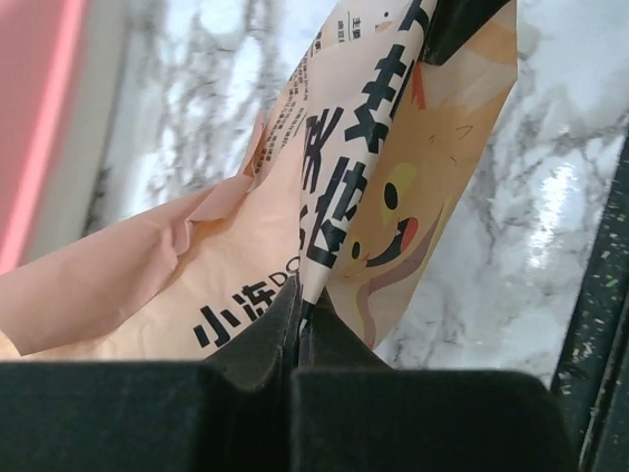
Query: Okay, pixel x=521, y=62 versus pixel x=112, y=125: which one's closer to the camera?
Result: Pixel x=521, y=62, I think.
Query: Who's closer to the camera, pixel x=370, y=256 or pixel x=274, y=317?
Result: Should be pixel x=274, y=317.
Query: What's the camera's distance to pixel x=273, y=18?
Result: Maybe 36.7cm.
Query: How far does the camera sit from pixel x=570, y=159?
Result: Looks like 30.2cm.
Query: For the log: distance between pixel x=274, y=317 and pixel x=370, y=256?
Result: Around 7.1cm, point to point.
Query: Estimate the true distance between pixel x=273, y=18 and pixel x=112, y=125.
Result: Just about 16.7cm.
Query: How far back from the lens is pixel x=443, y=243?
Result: Roughly 31.1cm from the viewpoint.
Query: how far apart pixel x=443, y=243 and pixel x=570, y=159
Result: They're about 10.7cm apart.
